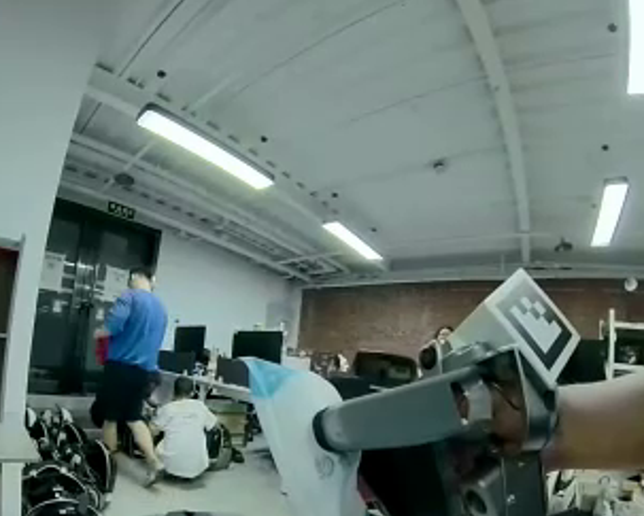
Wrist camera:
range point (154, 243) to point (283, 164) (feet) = 7.0
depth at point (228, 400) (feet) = 10.3
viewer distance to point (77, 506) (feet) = 2.2
